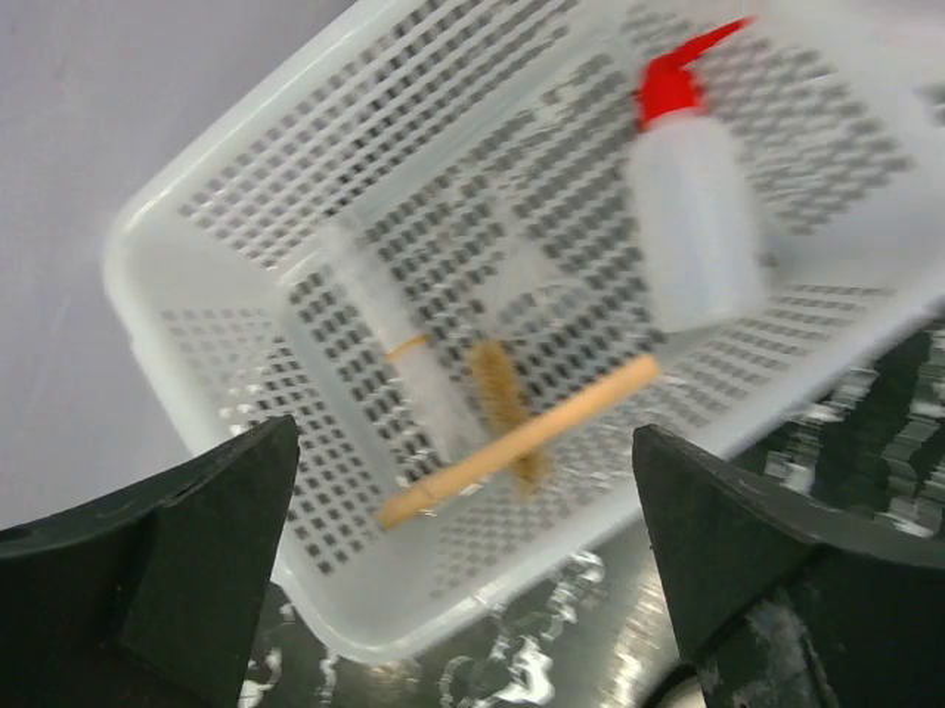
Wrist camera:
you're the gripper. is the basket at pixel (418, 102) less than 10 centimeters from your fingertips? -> no
